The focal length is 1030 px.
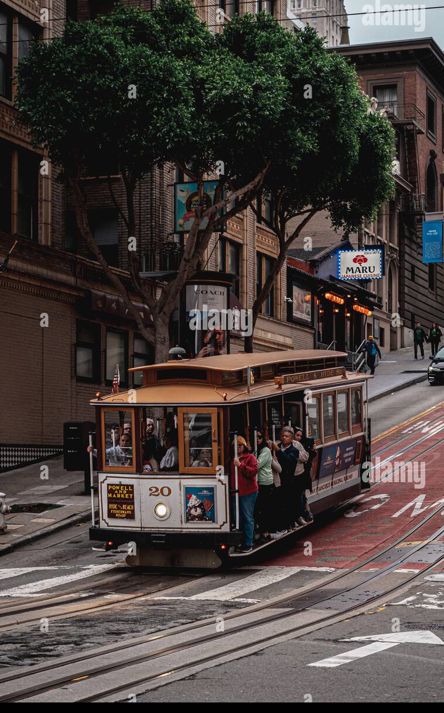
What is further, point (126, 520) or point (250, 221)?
point (250, 221)

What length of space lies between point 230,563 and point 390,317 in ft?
170

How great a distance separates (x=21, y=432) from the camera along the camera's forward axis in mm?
28277

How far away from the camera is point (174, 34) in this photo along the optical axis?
26.2 metres

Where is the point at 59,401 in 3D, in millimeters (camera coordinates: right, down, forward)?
(-4769, 1306, 30319)

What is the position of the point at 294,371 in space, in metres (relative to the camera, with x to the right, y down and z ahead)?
(1.29, 0.26, 18.39)

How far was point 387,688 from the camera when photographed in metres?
8.29

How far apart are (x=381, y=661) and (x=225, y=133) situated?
58.4 ft

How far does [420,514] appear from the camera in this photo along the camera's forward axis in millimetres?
20124

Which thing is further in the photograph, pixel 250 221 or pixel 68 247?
pixel 250 221

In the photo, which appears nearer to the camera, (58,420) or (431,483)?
(431,483)

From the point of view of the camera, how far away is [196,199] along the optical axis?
30805 mm

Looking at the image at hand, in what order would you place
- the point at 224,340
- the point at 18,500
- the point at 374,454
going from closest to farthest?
the point at 18,500 < the point at 374,454 < the point at 224,340

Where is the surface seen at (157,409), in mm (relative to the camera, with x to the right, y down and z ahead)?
(-984, 809, 15858)

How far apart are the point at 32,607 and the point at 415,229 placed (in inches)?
2365

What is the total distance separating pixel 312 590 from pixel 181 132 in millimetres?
13090

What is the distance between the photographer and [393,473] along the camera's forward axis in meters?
24.9

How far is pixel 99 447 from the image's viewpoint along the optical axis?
16151 millimetres

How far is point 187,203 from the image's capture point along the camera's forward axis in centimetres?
3084

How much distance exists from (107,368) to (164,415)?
17.6 metres

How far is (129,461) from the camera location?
52.0 ft

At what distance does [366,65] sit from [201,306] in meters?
43.4

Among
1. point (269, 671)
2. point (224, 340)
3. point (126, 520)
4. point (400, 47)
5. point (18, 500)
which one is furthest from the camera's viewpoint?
point (400, 47)
